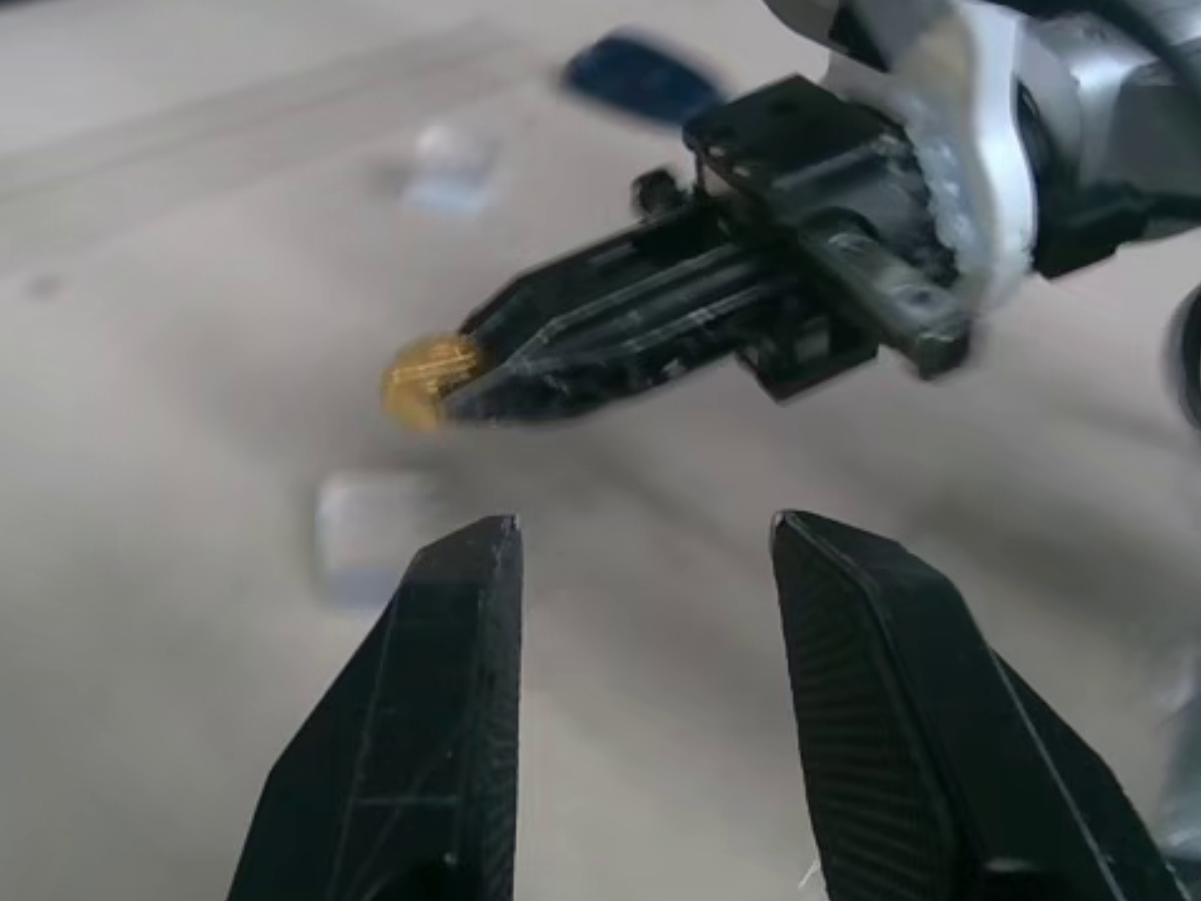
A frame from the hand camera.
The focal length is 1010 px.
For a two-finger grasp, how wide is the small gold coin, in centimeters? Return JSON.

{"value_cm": 1.3}

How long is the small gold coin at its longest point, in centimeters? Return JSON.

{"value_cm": 2.2}

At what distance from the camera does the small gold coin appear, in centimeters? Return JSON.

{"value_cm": 20.4}

